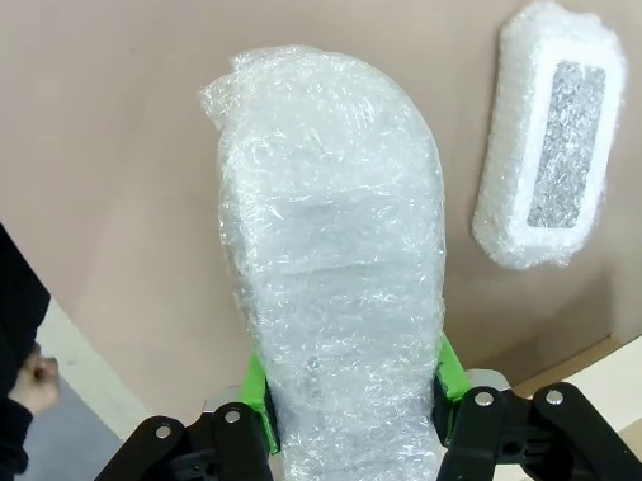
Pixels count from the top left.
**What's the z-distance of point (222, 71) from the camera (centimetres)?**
27.5cm.

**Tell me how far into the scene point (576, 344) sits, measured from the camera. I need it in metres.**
0.400m.

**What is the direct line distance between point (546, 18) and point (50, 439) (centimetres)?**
235.4cm.

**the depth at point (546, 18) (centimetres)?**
23.1cm.

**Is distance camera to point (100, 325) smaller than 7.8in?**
Nope.

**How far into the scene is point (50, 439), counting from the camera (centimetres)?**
177.0cm.

